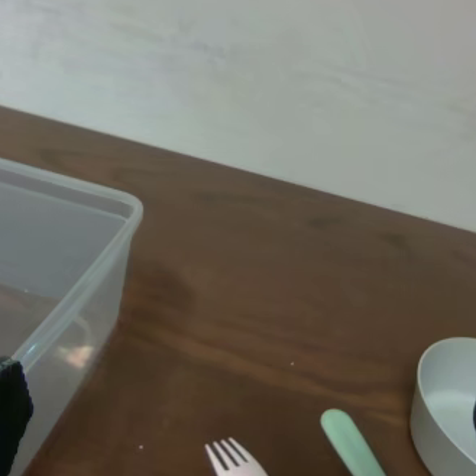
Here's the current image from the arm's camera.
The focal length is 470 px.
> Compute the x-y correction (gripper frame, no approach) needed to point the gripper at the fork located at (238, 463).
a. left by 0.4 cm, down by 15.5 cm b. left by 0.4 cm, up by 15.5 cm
a
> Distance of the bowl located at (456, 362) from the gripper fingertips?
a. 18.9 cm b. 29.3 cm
b
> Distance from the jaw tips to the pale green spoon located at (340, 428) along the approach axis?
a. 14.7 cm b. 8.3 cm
a
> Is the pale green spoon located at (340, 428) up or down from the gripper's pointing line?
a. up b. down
b
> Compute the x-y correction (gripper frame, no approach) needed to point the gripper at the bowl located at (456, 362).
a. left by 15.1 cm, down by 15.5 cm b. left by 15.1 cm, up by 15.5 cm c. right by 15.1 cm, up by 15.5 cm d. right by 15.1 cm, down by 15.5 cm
d
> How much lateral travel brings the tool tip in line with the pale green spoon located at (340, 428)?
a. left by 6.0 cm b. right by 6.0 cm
b
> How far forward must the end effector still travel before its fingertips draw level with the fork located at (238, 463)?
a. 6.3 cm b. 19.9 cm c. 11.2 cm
c
